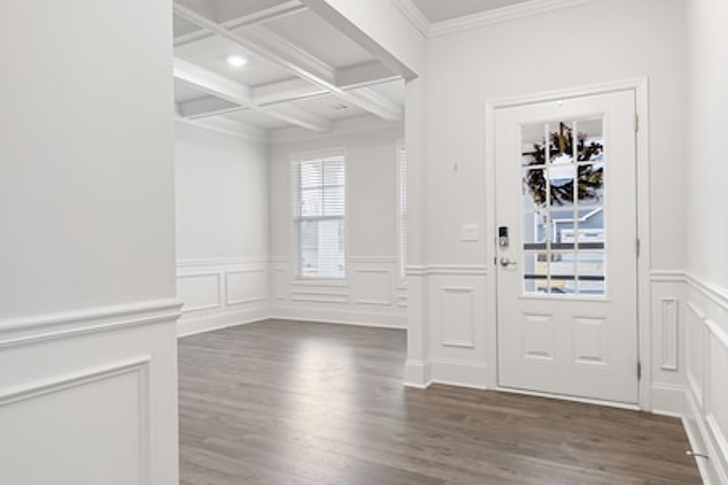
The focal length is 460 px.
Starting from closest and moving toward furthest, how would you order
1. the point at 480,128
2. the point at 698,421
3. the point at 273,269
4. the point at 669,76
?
the point at 698,421 → the point at 669,76 → the point at 480,128 → the point at 273,269

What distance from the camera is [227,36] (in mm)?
3619

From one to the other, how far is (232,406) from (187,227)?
341 centimetres

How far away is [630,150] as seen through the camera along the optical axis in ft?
9.81

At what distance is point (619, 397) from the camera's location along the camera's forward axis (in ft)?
9.95

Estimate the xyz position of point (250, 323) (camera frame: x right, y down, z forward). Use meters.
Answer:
(-1.64, 1.18, 6.81)

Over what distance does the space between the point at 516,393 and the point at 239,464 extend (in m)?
2.00

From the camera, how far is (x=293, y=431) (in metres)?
2.79

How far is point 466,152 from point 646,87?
127cm

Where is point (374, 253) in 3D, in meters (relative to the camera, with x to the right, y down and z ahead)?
(0.17, 0.16, 6.48)

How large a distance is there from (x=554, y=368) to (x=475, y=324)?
638 millimetres

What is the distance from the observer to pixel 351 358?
457 cm

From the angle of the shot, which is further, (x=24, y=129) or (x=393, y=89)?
(x=393, y=89)

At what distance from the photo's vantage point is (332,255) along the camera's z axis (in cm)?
691

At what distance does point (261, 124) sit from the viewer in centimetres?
696

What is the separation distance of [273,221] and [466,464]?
5.64 metres

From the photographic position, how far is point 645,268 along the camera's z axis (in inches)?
116

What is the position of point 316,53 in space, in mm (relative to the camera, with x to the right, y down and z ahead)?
(-434, -1769, 4339)

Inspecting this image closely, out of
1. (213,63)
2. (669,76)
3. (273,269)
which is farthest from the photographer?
(273,269)

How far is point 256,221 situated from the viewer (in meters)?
7.16

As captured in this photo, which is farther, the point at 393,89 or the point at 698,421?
the point at 393,89

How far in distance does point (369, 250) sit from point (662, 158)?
413cm

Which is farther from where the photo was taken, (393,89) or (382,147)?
(382,147)
